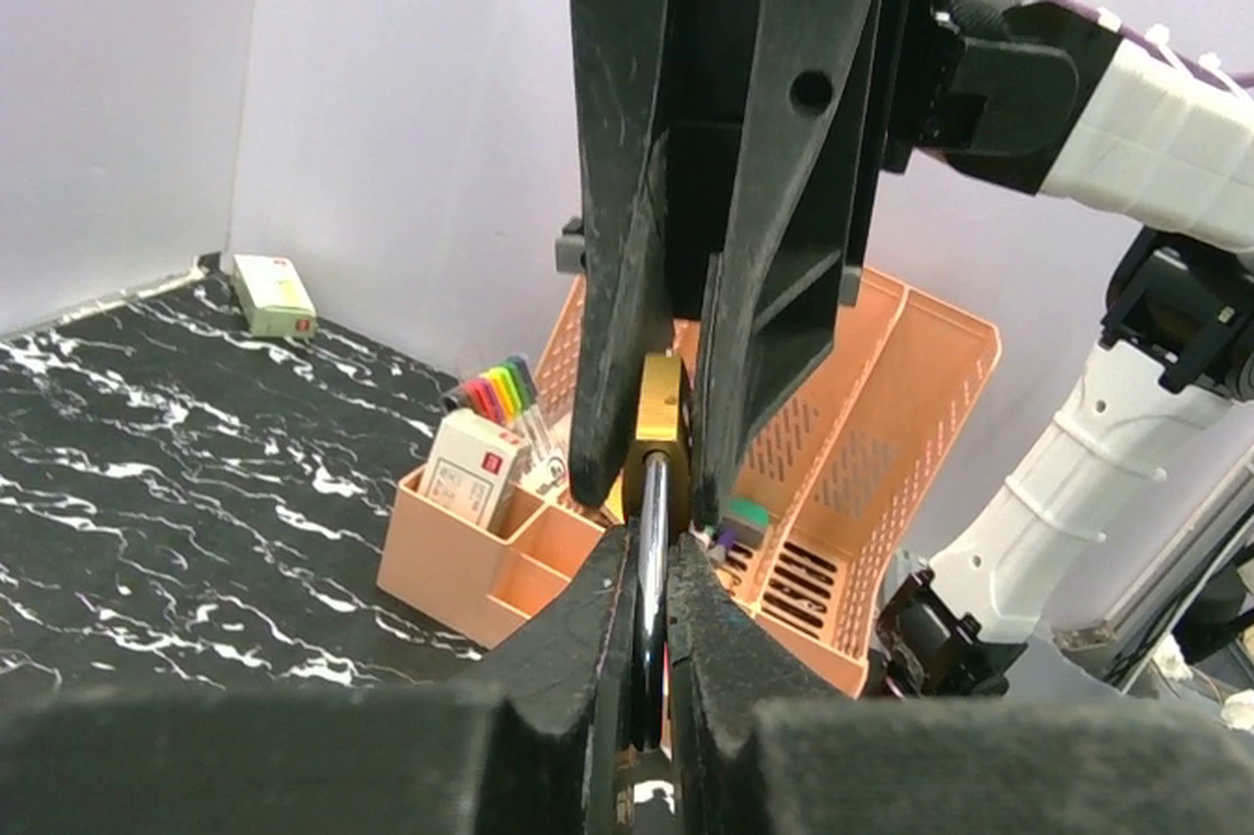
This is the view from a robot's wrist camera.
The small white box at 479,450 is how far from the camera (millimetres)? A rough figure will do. 523
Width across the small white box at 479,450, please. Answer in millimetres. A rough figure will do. 56
